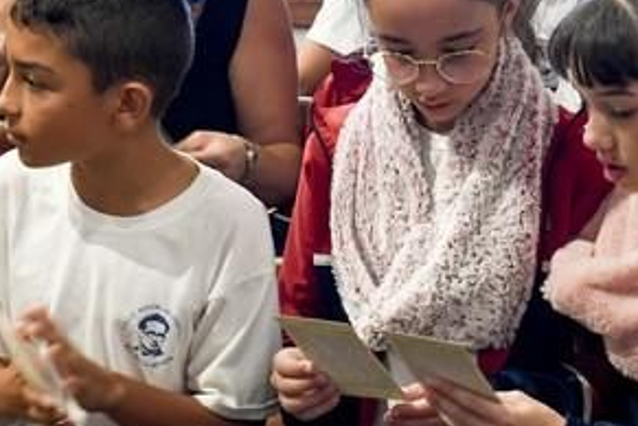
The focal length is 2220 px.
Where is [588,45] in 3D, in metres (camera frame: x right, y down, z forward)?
(0.30, -0.19, 2.45)

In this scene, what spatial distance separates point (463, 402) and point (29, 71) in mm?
678

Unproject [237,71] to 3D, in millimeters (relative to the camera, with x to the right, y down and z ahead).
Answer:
(-118, -206, 3234)

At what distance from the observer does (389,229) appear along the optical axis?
267 cm

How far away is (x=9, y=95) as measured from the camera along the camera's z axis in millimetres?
2653

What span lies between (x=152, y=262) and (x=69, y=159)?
0.16 meters

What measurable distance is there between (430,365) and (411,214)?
14.2 inches

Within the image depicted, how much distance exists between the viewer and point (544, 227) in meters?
2.66

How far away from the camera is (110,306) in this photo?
2.63m

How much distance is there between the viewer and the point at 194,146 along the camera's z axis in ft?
9.94

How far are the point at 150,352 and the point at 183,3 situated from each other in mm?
443

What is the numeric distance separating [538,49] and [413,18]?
265 millimetres

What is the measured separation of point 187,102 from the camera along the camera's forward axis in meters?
3.24

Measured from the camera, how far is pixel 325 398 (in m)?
2.54

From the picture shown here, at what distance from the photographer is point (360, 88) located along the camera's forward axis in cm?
296

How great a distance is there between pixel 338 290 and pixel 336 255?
0.05m

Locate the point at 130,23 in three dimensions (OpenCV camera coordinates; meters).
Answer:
(-0.23, -0.23, 2.67)

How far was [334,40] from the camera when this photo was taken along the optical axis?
4367 mm
